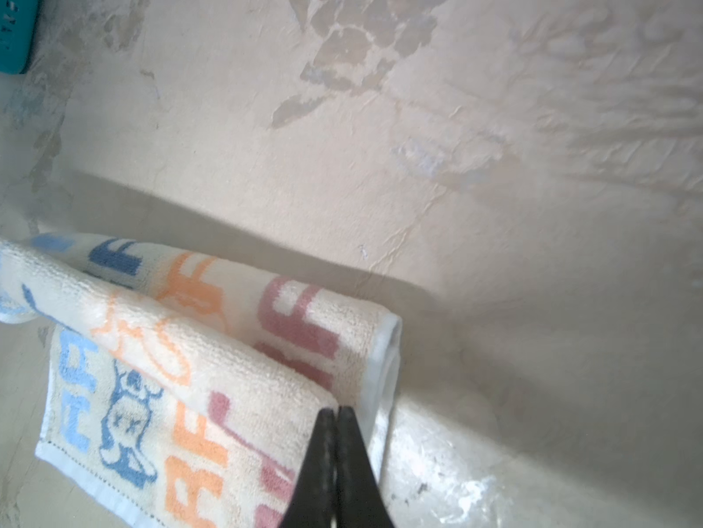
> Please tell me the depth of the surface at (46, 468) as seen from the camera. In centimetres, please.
23.0 centimetres.
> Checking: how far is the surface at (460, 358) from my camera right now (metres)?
0.130 metres.
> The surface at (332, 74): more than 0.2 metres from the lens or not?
No.
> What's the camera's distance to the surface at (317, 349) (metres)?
0.123 metres.
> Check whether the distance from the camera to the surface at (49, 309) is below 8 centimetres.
No.
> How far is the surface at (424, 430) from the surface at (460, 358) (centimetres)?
3.4 centimetres.
